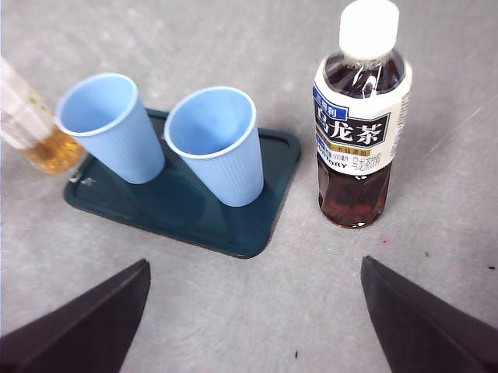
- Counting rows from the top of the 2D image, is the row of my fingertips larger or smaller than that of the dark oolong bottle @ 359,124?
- larger
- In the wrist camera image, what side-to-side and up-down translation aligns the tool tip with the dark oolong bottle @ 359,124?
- 64 mm right, then 28 mm up
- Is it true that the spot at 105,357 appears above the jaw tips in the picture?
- no
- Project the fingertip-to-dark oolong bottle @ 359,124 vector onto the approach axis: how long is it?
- 113 mm
